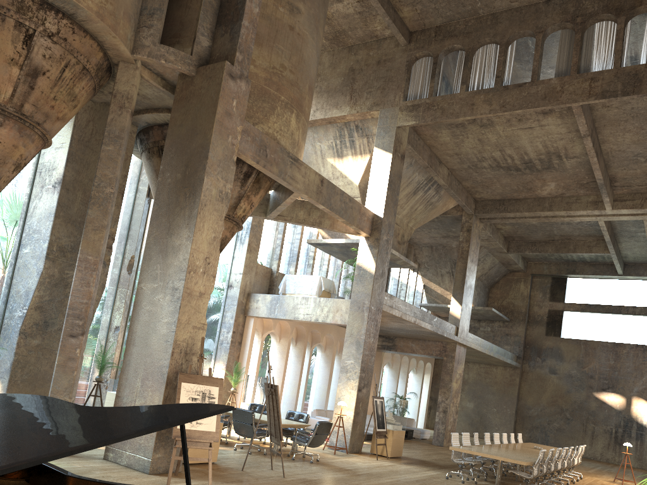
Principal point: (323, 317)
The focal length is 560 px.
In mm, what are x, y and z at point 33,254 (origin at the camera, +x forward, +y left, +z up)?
(10413, 5433, 1189)

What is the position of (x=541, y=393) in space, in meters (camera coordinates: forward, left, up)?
(27.68, -10.88, -3.77)

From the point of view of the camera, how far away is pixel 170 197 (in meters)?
8.92

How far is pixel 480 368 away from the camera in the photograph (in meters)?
29.2

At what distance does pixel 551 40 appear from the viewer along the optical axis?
1791 cm

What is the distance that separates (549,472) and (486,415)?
16.0 meters

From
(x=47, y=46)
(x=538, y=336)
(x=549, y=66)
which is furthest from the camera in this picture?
(x=538, y=336)

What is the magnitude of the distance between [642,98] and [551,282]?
16.3 m

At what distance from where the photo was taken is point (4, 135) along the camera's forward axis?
8.22 metres

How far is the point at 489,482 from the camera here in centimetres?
1295

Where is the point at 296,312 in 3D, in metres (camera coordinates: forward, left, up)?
(16.21, 0.78, 0.15)

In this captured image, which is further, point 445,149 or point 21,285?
point 445,149

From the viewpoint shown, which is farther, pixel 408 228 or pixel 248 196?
pixel 408 228

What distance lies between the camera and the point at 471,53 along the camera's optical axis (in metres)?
14.3

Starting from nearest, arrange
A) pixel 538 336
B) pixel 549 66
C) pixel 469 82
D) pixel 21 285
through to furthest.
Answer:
pixel 21 285
pixel 469 82
pixel 549 66
pixel 538 336

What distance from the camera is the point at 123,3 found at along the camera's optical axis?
8.39 metres

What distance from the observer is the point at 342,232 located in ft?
48.6

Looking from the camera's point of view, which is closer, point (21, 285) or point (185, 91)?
point (185, 91)

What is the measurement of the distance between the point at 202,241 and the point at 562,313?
77.7ft

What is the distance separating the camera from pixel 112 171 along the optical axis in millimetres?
8880

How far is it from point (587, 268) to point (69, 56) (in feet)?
83.1

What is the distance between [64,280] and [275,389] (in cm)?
462

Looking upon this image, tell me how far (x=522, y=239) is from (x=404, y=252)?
5.37m
